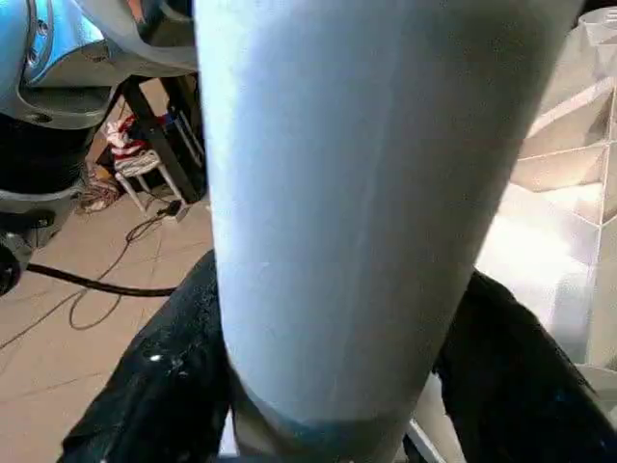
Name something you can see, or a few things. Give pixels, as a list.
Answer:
- leg [358, 194]

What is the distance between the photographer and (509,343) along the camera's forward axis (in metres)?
0.070

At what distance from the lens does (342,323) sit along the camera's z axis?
0.056 meters

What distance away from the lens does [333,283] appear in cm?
5.3

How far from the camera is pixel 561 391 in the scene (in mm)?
63

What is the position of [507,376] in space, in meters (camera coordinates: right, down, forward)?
(0.036, 0.026, 0.068)

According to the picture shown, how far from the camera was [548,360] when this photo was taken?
0.067 metres

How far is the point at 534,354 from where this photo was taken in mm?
68

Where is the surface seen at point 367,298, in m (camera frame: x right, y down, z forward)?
(0.009, 0.009, 0.054)

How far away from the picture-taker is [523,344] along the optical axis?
2.72 inches

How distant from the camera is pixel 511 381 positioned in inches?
2.66
